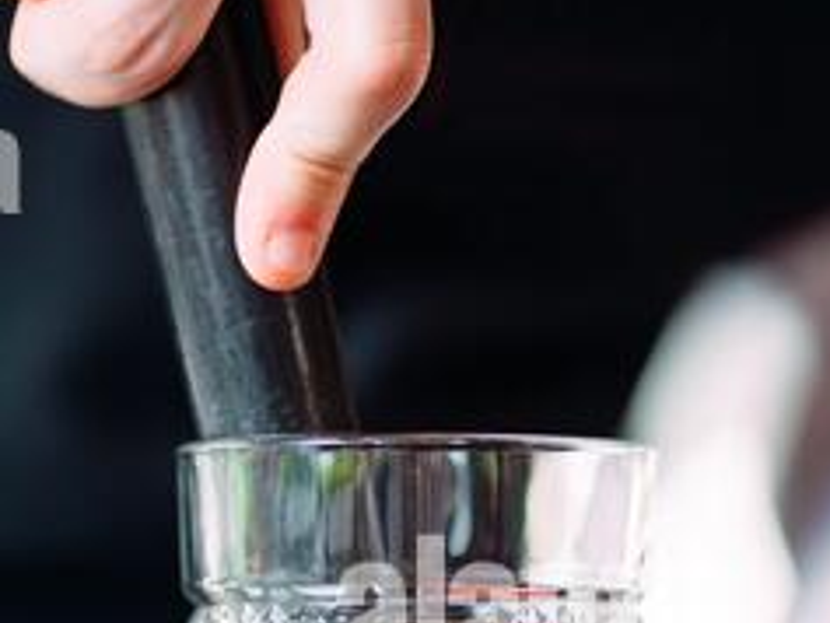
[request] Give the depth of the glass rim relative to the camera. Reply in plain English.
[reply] Close to 832 millimetres.
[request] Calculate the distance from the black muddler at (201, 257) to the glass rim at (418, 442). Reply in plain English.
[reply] The distance is about 60 millimetres.
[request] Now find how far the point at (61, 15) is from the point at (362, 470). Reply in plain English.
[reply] The distance is about 100 millimetres.
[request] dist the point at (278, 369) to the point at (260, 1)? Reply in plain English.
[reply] Around 79 millimetres, point to point.
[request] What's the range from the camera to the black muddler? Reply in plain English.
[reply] 864 millimetres.
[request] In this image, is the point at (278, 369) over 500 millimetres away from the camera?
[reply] Yep
